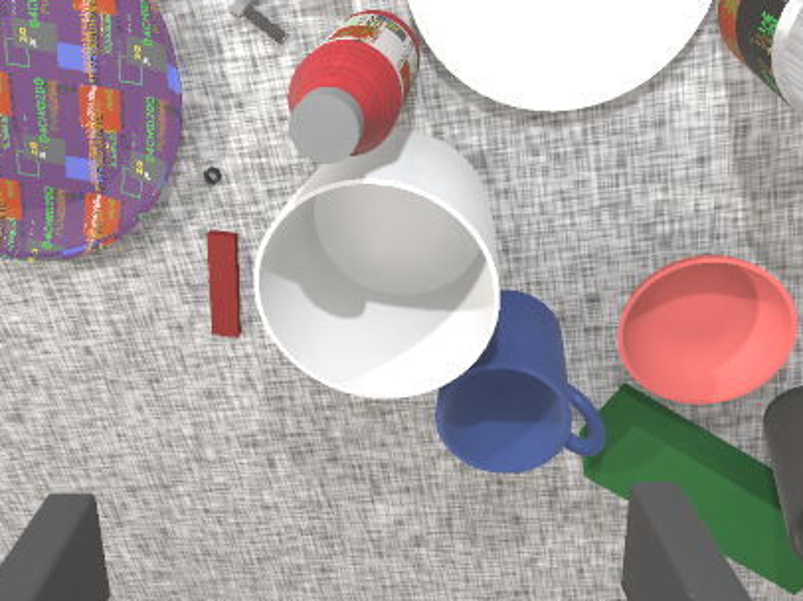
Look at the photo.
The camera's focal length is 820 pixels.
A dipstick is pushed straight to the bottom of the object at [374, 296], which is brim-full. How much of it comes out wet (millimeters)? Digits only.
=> 101
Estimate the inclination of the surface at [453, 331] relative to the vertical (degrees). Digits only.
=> 4
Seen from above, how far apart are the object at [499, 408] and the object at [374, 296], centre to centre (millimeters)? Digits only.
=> 109
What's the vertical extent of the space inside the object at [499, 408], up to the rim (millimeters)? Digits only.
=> 84
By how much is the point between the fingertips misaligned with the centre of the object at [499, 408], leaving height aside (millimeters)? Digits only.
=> 182
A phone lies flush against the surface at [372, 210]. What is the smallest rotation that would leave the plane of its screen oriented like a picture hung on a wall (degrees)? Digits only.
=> 90
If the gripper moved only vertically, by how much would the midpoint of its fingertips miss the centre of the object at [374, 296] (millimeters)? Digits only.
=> 103
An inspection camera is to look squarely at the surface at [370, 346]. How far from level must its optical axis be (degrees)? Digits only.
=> 4
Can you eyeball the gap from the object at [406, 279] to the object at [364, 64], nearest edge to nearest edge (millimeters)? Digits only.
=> 9
